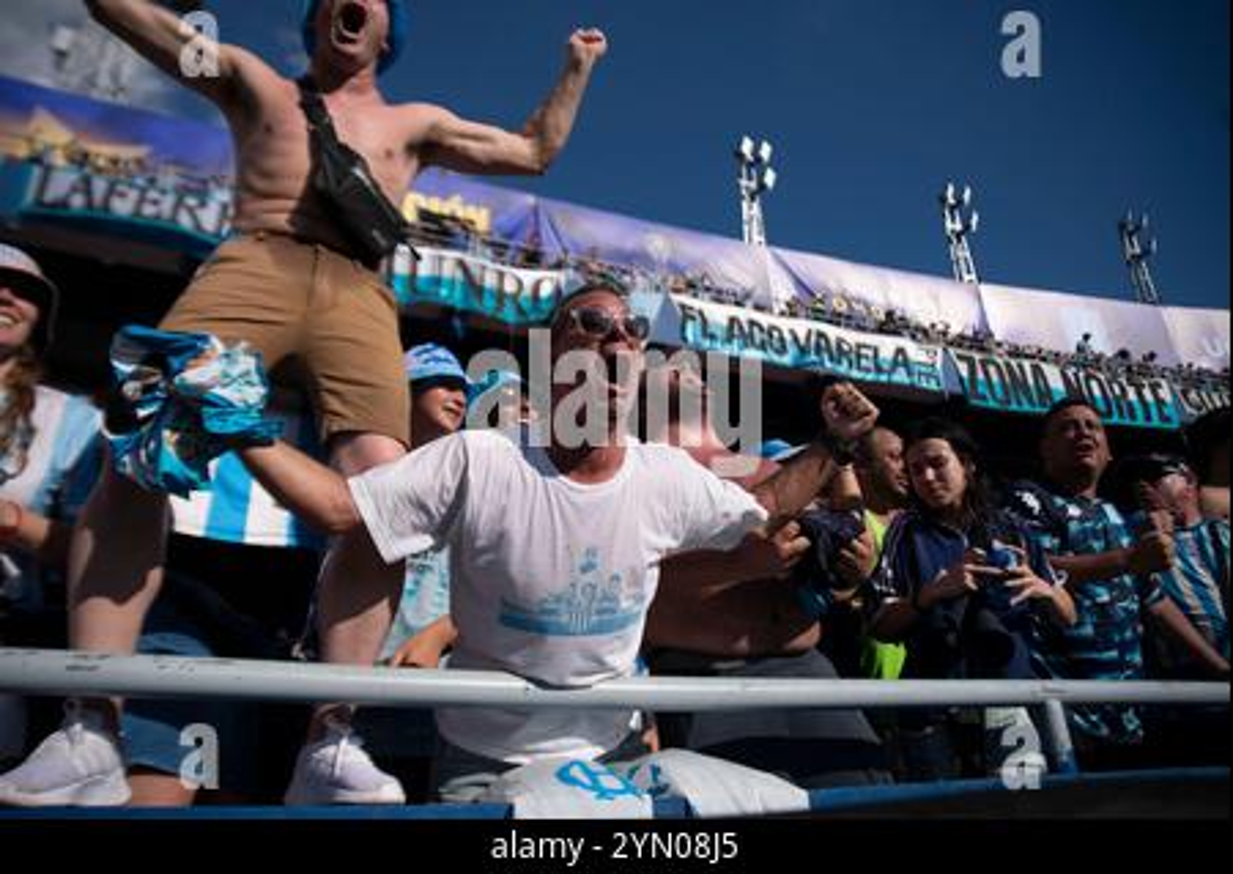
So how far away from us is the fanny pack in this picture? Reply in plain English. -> About 1.63 m from the camera.
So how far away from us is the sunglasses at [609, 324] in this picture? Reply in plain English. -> About 1.59 m from the camera.
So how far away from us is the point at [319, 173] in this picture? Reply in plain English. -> About 1.62 m from the camera.
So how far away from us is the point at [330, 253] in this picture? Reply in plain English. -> About 1.64 m from the camera.
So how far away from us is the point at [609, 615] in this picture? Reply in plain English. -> About 1.43 m from the camera.
